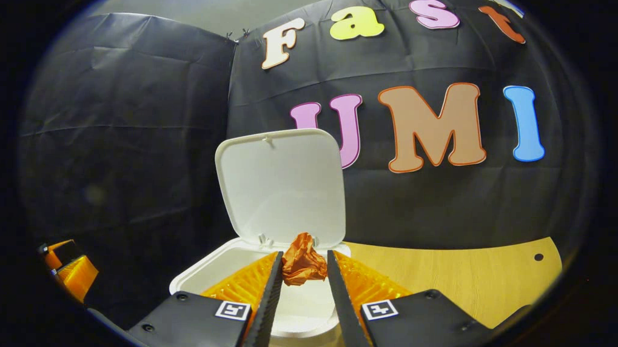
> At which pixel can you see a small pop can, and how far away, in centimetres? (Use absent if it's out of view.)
absent
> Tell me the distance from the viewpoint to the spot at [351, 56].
64.6 cm.
